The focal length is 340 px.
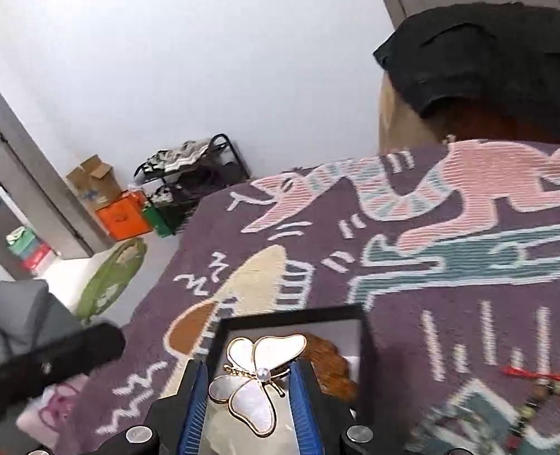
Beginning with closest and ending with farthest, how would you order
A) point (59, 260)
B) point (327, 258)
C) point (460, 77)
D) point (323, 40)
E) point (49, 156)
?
point (327, 258) → point (460, 77) → point (323, 40) → point (49, 156) → point (59, 260)

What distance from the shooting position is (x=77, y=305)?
2075mm

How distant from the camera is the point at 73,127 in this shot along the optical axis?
2.062 meters

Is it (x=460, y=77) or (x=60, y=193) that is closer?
(x=460, y=77)

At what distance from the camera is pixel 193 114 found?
5.991 ft

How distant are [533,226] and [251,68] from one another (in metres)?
1.578

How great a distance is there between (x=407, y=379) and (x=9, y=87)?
117.78 inches

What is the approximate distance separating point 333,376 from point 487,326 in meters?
0.127

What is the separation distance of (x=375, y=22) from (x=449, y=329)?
147.2 centimetres

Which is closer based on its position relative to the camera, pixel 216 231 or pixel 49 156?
pixel 216 231

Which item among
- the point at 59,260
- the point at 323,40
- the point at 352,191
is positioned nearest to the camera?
the point at 352,191

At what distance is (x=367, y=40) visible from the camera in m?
1.341

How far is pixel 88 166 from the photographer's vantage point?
2.223 m

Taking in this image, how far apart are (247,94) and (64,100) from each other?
133.3 centimetres

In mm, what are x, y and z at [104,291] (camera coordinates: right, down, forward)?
(-1165, 400, 2036)

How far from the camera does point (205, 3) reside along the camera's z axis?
1.378 meters

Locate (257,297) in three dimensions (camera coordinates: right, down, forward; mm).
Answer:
(-22, 67, 324)

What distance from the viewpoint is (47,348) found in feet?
0.358

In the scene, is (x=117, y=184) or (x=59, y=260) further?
(x=59, y=260)

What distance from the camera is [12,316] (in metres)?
1.182

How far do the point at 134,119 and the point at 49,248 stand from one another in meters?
2.129

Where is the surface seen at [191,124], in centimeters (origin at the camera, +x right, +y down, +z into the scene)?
(-49.6, -60.5, 187.5)

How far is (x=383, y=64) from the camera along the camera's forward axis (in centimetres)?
53.2
